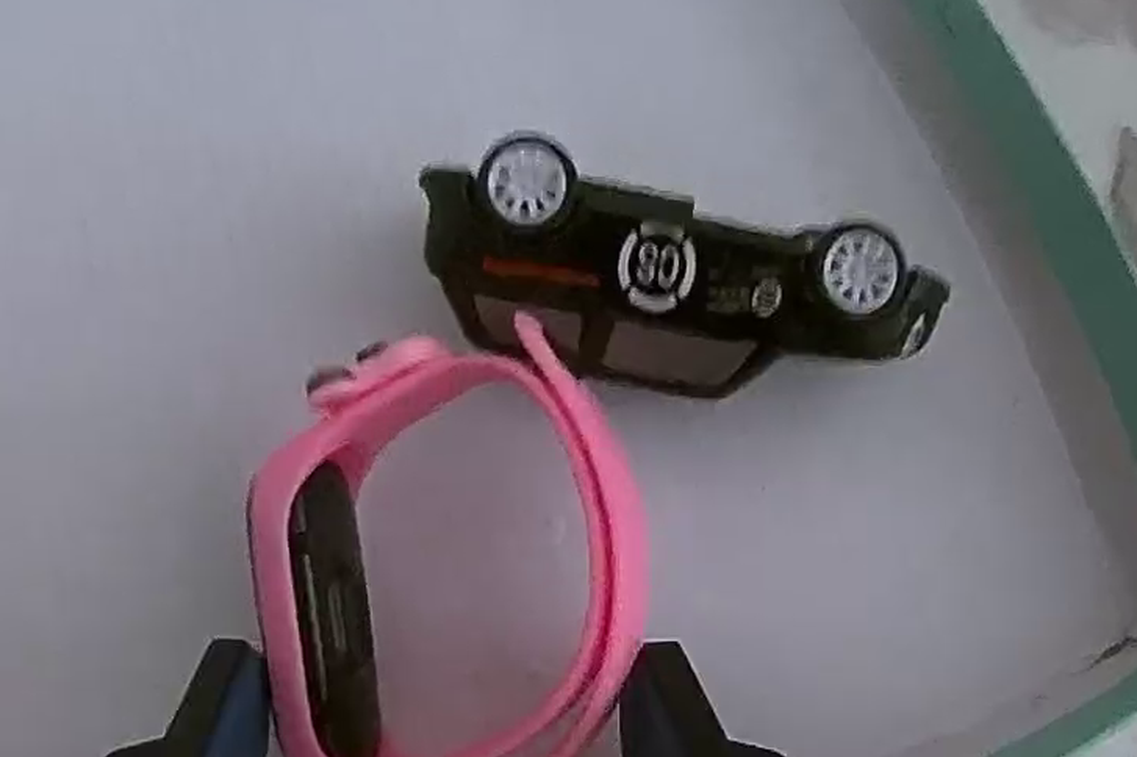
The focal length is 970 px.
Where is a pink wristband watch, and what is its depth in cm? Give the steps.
Position in the image: (301, 512)
Opposite edges: (258, 611), (645, 545)
Size in the image = √((645 - 258)² + (611 - 545)²) = 393 px
Actual size ≈ 4.8 cm
Distance = focal length × actual size / size in the image = 970 × 4.8 / 393 = 11.8 cm
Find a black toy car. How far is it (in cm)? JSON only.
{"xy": [648, 293], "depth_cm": 11.9}
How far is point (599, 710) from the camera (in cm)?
11.2
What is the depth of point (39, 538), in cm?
14.8
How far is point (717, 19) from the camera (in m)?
0.162
